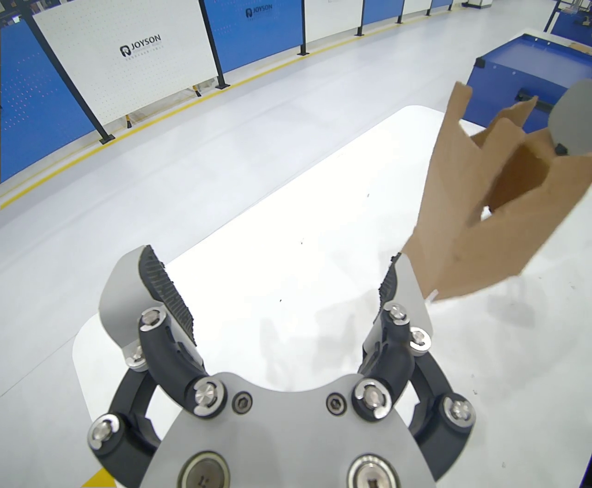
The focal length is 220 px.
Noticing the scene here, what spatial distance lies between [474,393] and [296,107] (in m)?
2.493

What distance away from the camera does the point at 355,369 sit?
27.5cm

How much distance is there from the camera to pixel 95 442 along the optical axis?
0.056 m

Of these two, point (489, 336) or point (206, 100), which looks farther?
point (206, 100)

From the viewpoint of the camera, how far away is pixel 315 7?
279.0cm

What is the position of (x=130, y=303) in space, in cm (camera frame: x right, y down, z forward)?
(-5.7, 1.9, 7.7)

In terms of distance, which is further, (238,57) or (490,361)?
(238,57)

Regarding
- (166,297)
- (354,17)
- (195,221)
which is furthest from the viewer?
(354,17)

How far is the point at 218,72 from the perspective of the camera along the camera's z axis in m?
2.524

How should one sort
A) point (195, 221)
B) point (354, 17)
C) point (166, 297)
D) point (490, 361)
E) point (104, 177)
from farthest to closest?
point (354, 17) → point (104, 177) → point (195, 221) → point (490, 361) → point (166, 297)

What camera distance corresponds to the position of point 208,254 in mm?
388

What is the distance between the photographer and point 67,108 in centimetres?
176.1

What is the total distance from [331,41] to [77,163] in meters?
3.914

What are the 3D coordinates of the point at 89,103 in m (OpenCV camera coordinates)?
(-1.811, -1.340, 1.862)

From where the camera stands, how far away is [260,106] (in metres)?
2.240

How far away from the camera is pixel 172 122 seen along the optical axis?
2199 mm

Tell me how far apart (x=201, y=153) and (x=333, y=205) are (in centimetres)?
176.0

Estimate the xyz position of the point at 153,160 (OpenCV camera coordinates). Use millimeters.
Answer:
(-1135, -757, 1826)

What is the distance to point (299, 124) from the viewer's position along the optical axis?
196.2cm

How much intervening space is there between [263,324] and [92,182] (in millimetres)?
2202

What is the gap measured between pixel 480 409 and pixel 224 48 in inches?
136.48

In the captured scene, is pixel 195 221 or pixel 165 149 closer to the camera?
pixel 195 221

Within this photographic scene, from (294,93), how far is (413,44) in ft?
7.673
